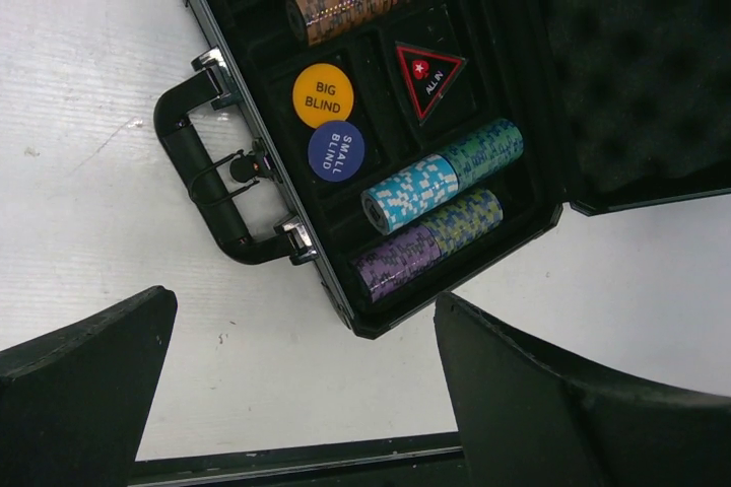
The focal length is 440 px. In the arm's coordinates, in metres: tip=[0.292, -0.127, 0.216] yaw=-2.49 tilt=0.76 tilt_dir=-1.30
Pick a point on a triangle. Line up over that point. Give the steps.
Triangle: pixel (432, 68)
Where the gripper would land: (227, 226)
Offset right in the picture ≈ 0.166 m
Offset up in the picture ≈ 0.121 m
Picture right, in the arm's axes = (cos(yaw), sin(yaw)) = (cos(-2.49), sin(-2.49)) = (-0.795, -0.606)
Picture up, in the arm's axes = (-sin(yaw), cos(yaw)) = (0.606, -0.795)
Move = offset right × picture right + offset up × picture up = 0.166 × (-0.795, -0.606) + 0.121 × (0.606, -0.795) = (-0.059, -0.197) m
New position = tip + move = (0.292, -0.127) + (-0.059, -0.197) = (0.233, -0.324) m
Length of the move = √((-0.059)² + (-0.197)²) = 0.206 m
Lined up already (within 0.02 m)? 0.206 ≥ 0.02, so no
